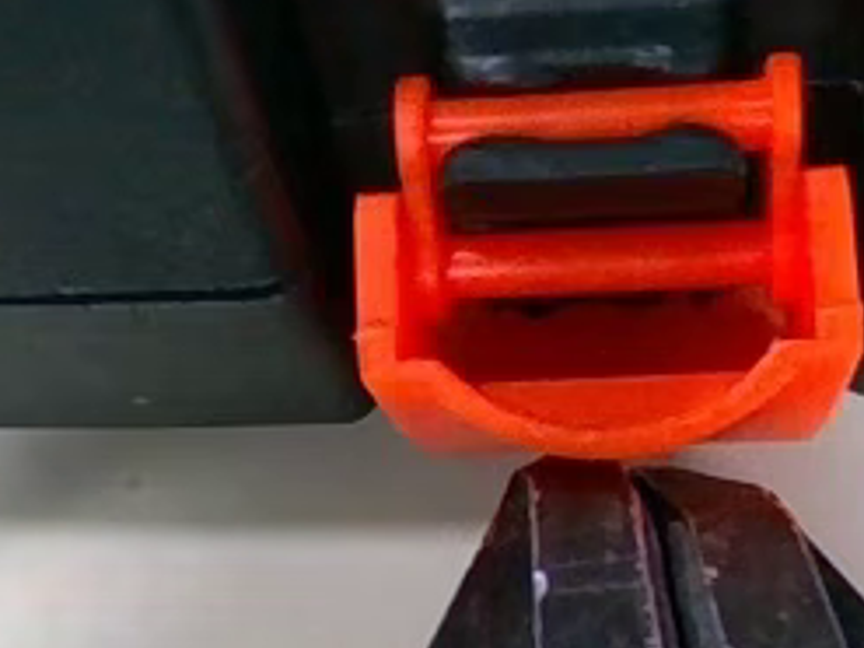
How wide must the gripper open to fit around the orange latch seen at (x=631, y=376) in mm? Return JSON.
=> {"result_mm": 24}
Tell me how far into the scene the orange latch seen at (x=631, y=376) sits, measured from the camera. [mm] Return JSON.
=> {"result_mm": 75}
